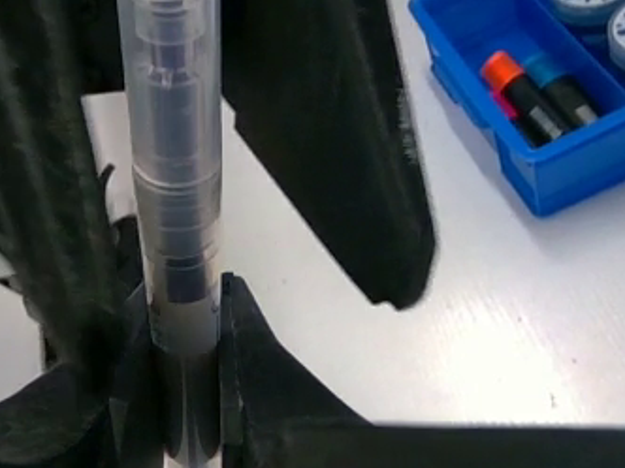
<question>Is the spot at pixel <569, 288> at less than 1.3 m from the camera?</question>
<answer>Yes.</answer>
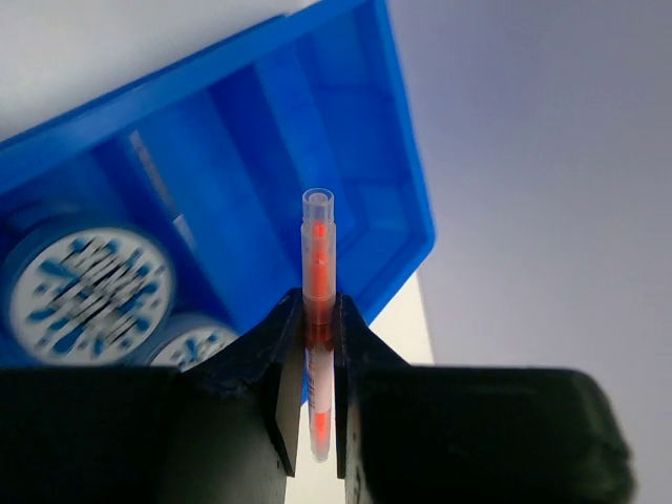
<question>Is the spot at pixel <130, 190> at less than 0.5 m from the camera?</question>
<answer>Yes.</answer>
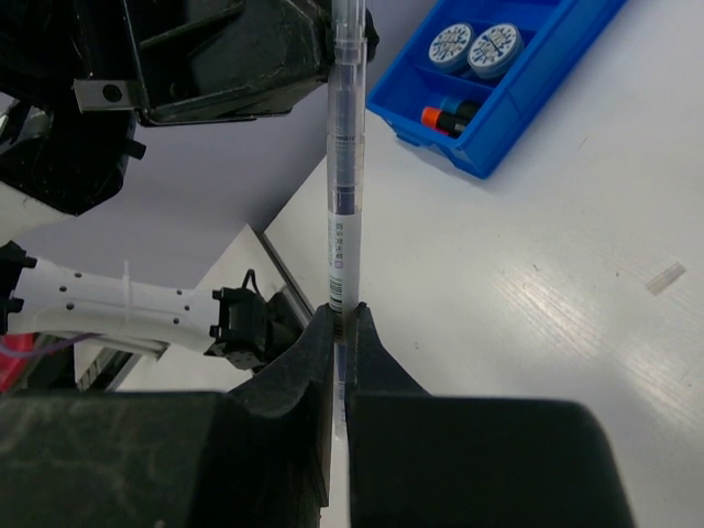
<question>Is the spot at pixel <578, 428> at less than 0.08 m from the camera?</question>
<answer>Yes.</answer>
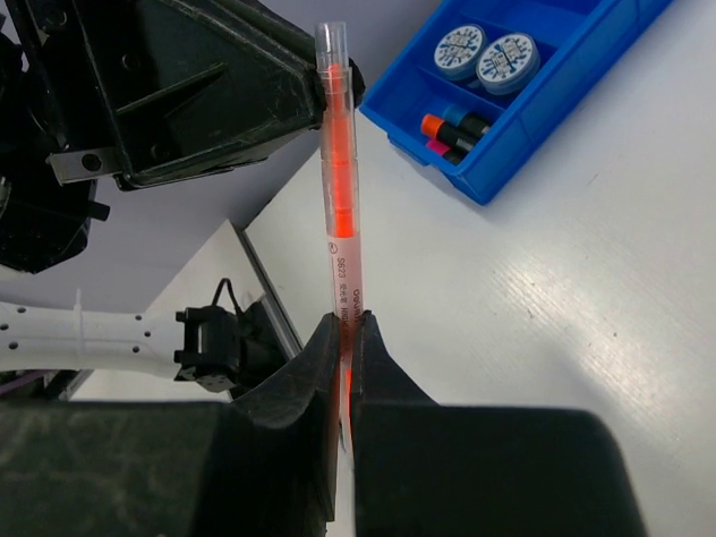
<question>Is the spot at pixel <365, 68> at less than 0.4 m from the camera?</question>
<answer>No.</answer>
